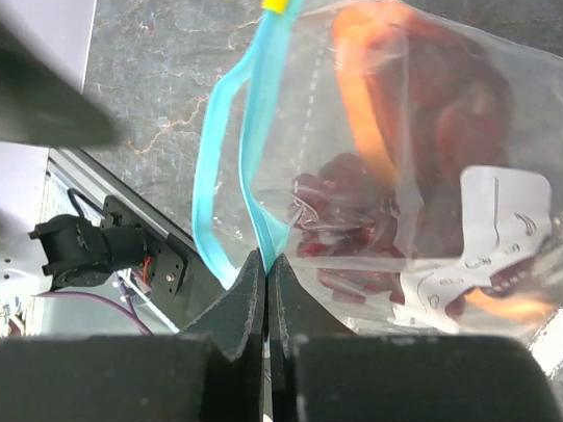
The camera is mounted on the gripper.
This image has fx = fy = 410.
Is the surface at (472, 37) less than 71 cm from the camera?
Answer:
yes
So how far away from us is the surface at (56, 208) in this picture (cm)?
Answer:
The surface at (56, 208) sits about 75.6 cm away.
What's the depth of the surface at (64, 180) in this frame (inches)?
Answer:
I'd estimate 28.7 in.
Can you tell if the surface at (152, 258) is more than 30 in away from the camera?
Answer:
no
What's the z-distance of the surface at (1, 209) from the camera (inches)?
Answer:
The camera is 28.9 in from the surface at (1, 209).
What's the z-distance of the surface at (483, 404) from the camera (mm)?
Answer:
Around 31 mm.
